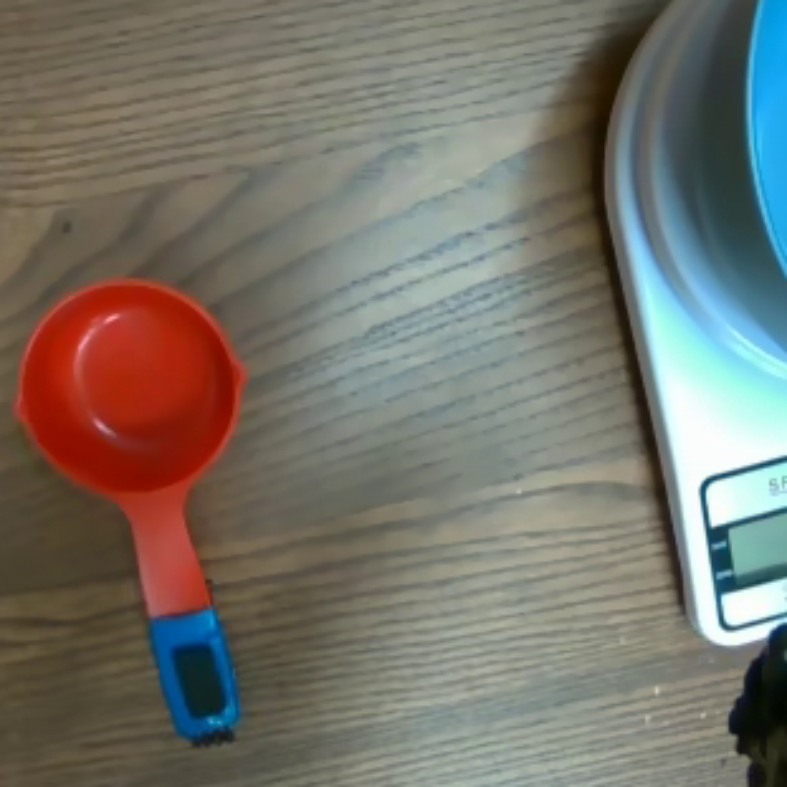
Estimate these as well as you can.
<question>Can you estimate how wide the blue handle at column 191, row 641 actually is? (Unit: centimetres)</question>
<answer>~2.2 cm</answer>
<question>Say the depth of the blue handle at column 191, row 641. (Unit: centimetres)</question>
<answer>~25.9 cm</answer>
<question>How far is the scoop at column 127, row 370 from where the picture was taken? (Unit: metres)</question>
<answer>~0.263 m</answer>
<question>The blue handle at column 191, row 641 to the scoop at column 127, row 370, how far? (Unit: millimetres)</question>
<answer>~88 mm</answer>
